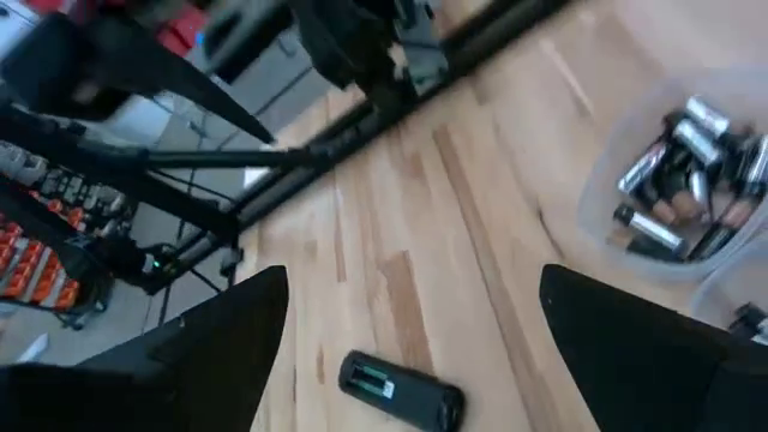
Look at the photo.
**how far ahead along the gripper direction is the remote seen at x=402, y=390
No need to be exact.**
roughly 7 inches

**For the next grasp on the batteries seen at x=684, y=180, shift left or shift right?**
right

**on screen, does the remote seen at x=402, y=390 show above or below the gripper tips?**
below

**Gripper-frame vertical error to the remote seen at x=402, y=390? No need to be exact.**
down 8 inches

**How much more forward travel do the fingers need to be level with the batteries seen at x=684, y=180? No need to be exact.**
roughly 7 inches

